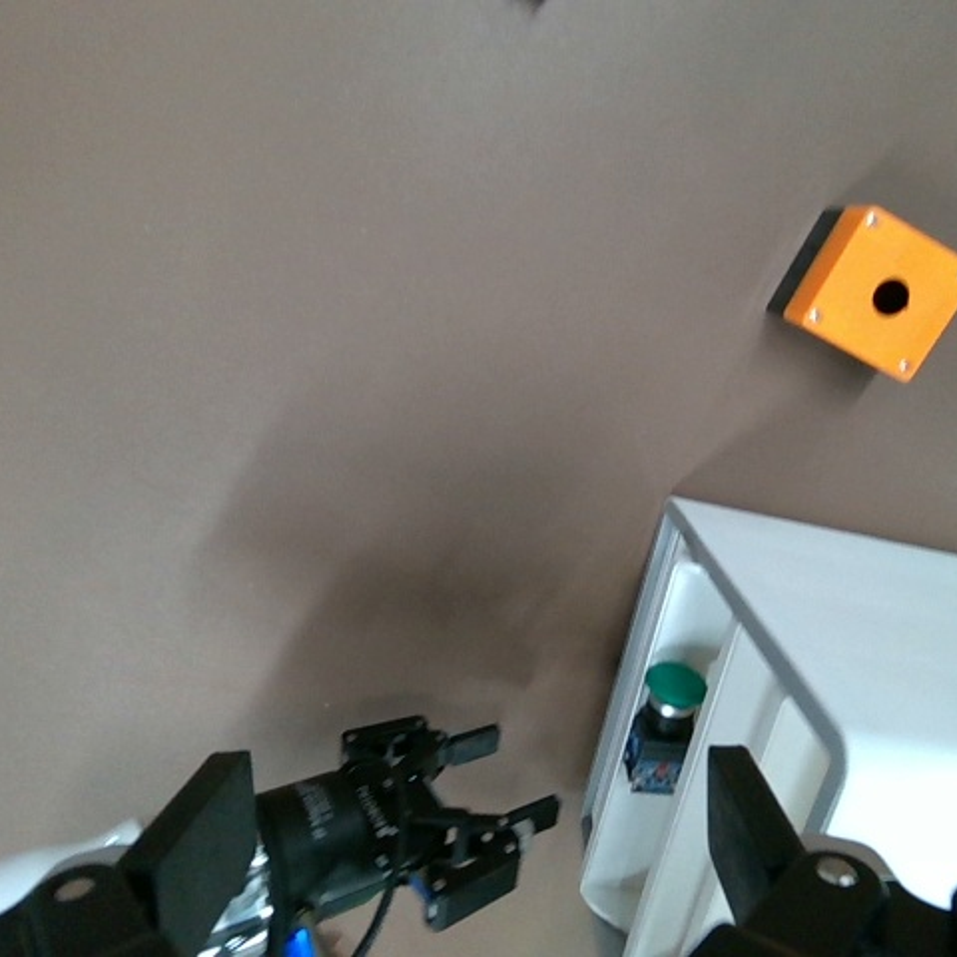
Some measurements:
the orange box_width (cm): 8.5
